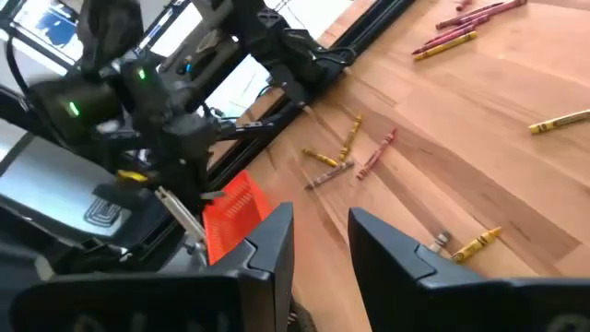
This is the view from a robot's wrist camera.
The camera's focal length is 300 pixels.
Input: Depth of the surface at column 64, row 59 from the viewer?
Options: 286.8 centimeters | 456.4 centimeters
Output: 286.8 centimeters
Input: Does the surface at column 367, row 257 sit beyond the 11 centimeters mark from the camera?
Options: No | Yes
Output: No
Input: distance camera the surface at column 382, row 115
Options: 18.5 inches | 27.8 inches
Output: 18.5 inches
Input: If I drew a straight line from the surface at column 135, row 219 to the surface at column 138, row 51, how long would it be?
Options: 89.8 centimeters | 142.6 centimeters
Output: 142.6 centimeters
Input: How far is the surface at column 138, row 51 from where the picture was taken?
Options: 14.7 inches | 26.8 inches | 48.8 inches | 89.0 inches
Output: 14.7 inches
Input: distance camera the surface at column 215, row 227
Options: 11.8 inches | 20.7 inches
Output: 20.7 inches
